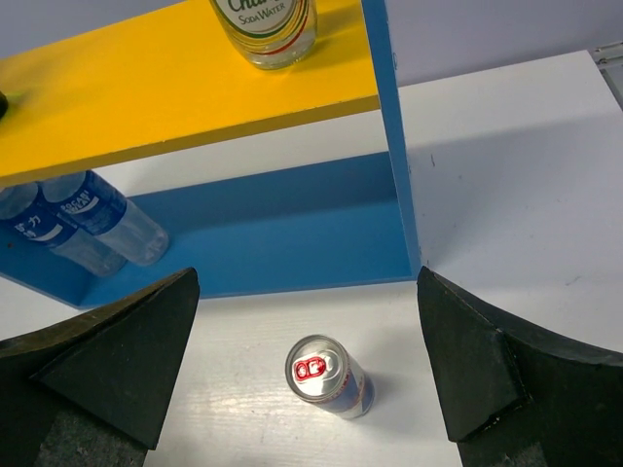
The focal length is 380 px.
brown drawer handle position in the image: Brown drawer handle not visible.
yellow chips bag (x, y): Not in frame.
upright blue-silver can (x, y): (x=329, y=375)
